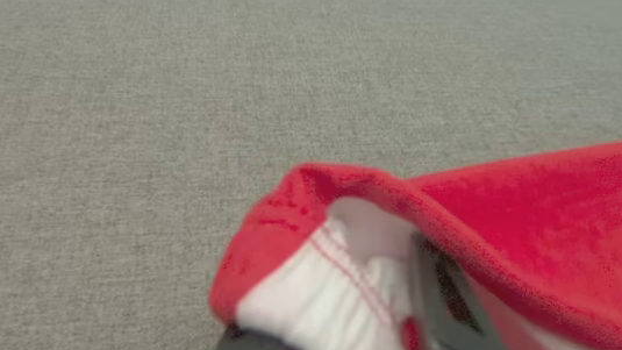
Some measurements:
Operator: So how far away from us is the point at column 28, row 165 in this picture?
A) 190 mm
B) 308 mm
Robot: A
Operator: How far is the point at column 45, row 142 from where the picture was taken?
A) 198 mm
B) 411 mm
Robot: A
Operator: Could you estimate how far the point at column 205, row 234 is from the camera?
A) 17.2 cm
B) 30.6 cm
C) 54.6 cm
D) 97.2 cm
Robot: A
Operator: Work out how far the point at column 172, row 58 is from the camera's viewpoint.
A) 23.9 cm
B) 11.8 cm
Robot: A
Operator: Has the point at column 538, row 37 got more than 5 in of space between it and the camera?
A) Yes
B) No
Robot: A
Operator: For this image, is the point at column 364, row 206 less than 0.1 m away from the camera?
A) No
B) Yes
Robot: B
